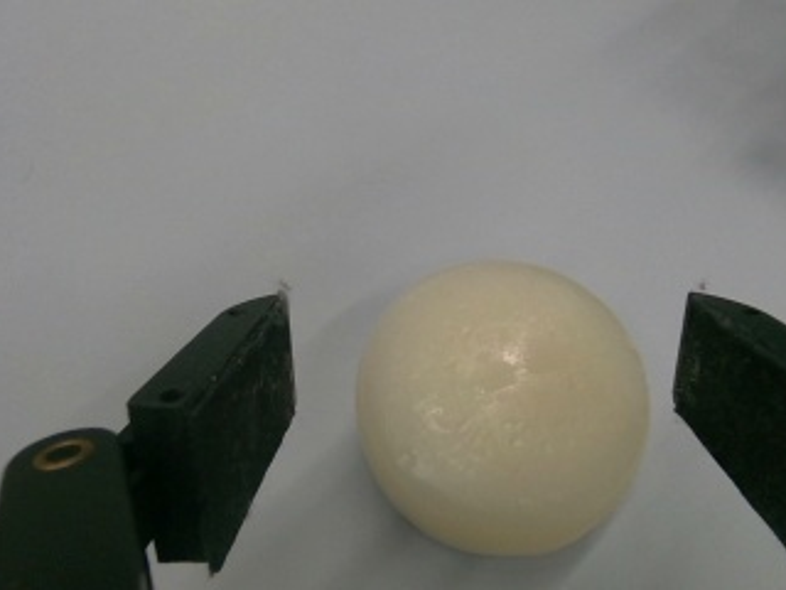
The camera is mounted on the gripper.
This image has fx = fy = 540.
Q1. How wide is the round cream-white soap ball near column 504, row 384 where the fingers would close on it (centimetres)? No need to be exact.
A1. 6 cm

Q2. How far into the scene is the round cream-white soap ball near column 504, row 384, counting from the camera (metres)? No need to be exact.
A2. 0.11 m

